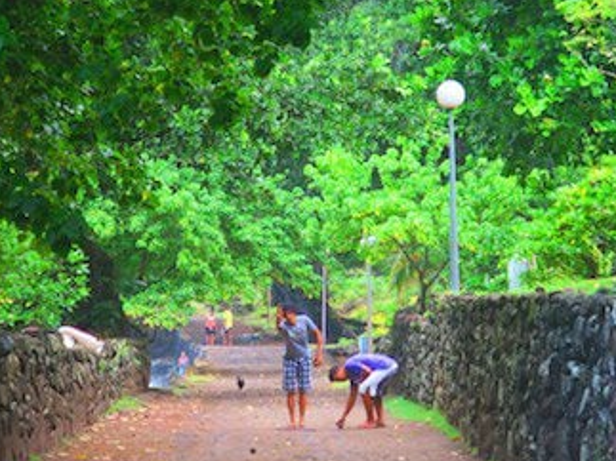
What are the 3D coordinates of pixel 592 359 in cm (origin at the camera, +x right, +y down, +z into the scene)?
(201, 91, 1211)

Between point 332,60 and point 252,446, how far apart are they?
750 cm

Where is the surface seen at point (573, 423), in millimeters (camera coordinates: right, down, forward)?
(1956, 1429, 12630)

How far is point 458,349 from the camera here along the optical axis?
2068cm

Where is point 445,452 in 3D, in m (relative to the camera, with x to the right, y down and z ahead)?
(1.45, 2.35, 18.10)

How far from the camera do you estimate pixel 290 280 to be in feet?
125

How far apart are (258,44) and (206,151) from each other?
12851mm

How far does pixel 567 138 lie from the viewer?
22362 millimetres

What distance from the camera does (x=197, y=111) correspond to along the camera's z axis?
22.5m

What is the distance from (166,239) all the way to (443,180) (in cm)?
586

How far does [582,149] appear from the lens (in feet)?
76.1

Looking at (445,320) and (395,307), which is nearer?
(445,320)

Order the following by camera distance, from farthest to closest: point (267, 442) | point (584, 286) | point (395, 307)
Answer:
point (395, 307), point (267, 442), point (584, 286)

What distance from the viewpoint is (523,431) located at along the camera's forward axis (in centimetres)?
1473

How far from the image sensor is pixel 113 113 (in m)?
12.4

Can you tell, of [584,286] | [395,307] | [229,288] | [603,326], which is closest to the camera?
[603,326]

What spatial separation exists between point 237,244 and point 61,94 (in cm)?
2205

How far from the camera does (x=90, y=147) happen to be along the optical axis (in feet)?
48.5

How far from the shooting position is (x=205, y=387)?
3745cm

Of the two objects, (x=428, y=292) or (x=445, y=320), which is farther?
(x=428, y=292)

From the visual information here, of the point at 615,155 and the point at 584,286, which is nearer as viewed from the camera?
the point at 584,286

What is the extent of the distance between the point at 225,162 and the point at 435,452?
13.6 meters

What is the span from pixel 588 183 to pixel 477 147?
29.1ft
